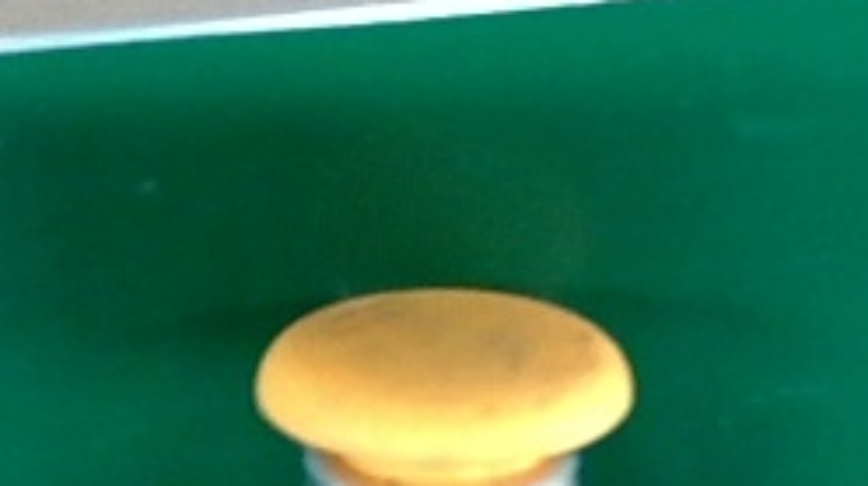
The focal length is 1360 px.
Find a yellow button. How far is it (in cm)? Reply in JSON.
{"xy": [439, 396], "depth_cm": 13.5}
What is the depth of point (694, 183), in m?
0.156
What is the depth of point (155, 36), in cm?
15.5
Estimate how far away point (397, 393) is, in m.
0.135
